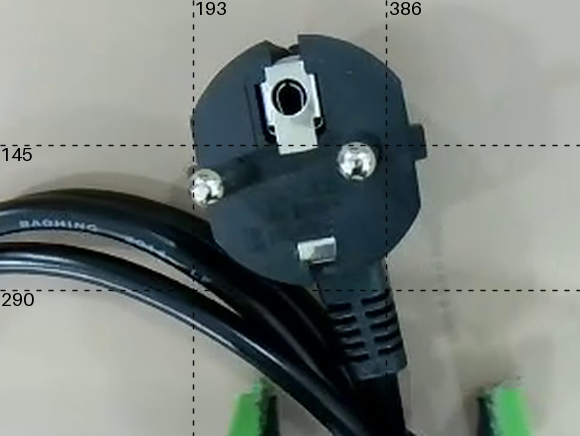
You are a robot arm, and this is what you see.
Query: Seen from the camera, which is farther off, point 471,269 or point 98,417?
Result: point 98,417
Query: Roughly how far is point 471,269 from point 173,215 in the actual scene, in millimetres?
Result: ~62 millimeters
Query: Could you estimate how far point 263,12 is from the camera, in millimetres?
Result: ~129 millimeters
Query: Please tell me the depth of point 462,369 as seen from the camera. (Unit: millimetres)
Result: ~148 millimeters
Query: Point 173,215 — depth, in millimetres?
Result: ~138 millimeters
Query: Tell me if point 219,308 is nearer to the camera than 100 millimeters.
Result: nope
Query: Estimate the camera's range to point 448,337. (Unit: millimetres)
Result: ~145 millimeters
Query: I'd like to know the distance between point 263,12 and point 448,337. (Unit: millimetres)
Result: ~77 millimeters
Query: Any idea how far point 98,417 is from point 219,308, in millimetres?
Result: ~53 millimeters
